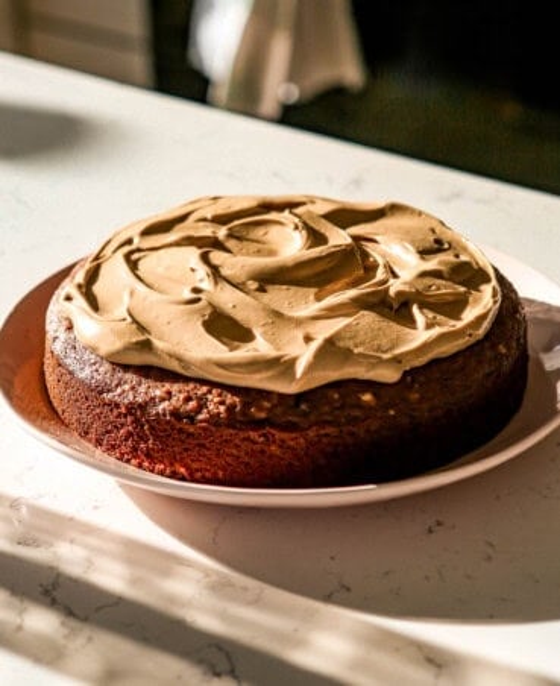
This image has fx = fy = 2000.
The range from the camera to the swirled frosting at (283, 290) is 88.8cm.
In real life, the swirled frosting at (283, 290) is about 19.4cm long.
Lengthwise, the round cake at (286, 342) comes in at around 20.3cm.
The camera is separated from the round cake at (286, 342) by 84.3cm.
